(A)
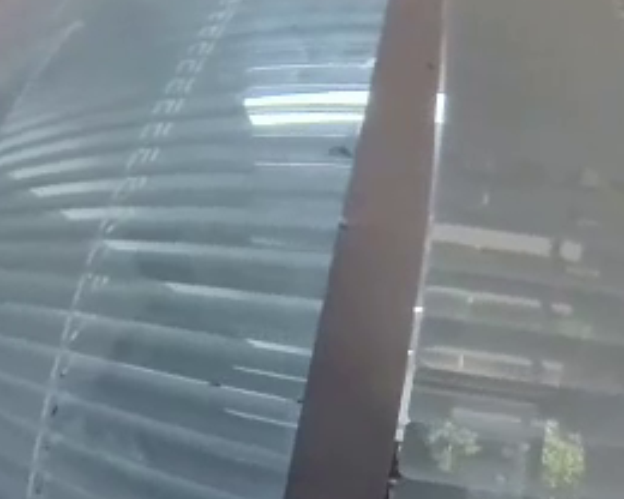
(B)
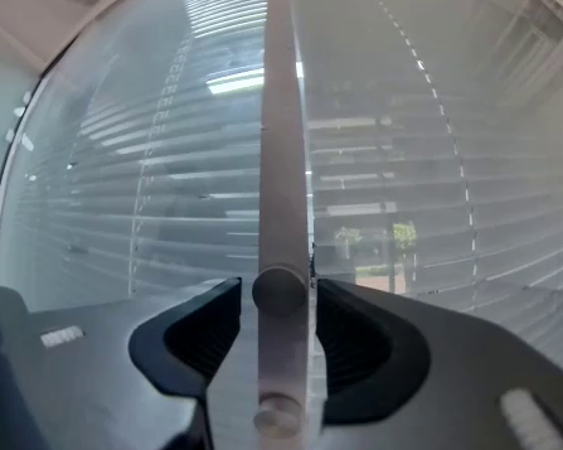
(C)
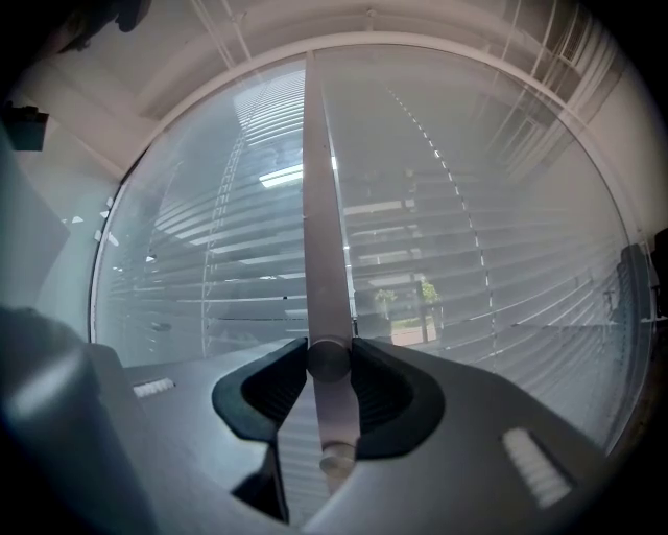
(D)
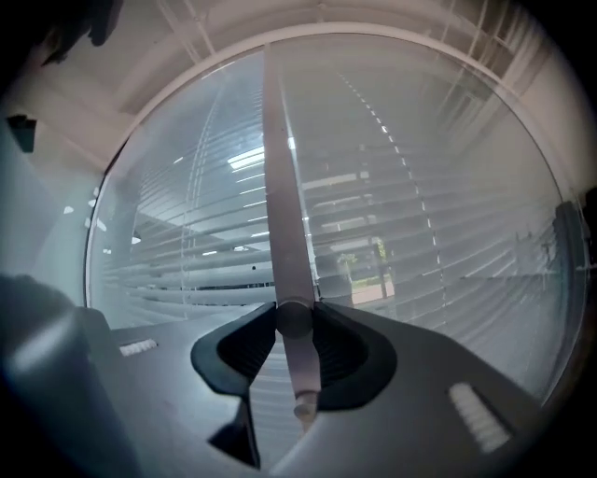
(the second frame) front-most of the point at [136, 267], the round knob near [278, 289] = The round knob near [278, 289]
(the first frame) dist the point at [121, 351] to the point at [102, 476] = 7 cm
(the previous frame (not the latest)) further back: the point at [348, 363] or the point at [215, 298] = The point at [215, 298]
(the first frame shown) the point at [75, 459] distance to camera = 15 cm
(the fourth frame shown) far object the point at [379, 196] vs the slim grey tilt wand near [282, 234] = The point at [379, 196]
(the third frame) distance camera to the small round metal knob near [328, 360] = 10 cm
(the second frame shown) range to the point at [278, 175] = 11 cm
